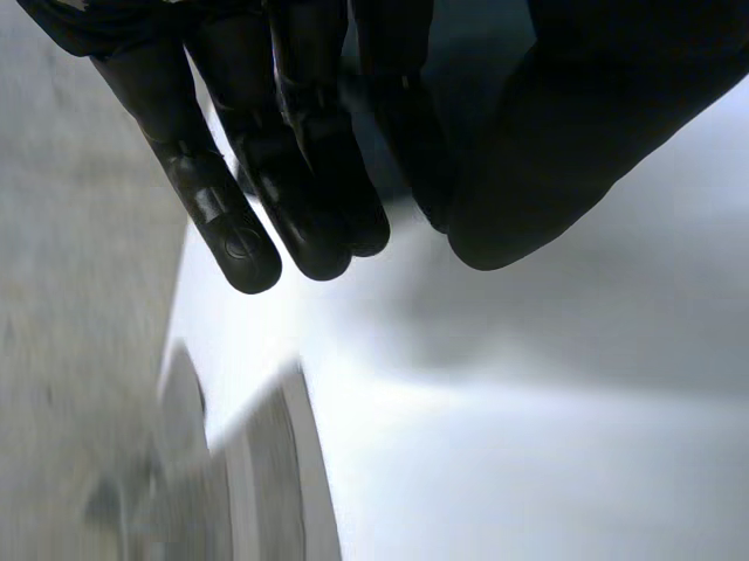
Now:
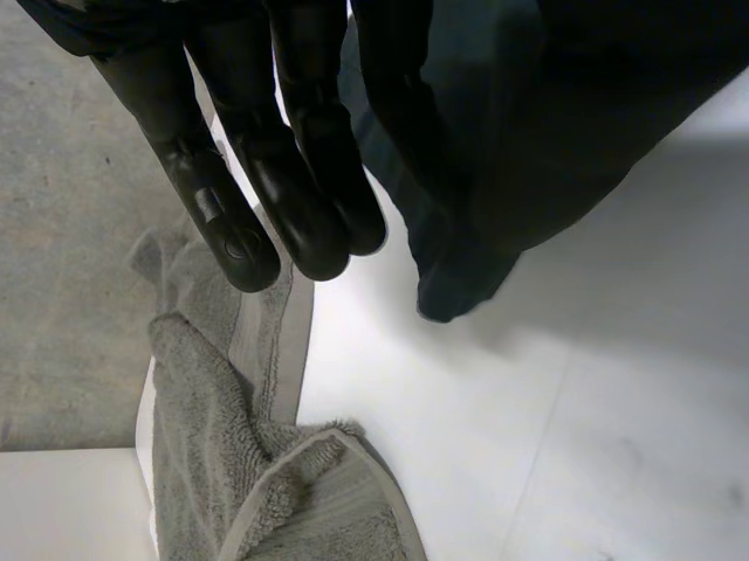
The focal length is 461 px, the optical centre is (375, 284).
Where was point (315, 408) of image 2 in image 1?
out of view
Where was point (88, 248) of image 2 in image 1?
[23, 509]
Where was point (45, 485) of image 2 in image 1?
out of view
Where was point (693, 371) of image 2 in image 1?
out of view
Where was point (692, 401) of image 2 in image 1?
out of view
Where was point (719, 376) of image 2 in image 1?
out of view
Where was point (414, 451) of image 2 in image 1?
out of view
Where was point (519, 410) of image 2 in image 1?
out of view
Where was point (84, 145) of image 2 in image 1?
[19, 383]
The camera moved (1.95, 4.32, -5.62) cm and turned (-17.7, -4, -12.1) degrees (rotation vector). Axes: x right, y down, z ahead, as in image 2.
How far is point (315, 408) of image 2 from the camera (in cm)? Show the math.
Match in image 1: out of view, so can't triangulate
Estimated depth ≈ 22.3 cm
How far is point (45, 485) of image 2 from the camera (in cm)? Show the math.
Match in image 1: out of view, so can't triangulate
Estimated depth ≈ 52.2 cm
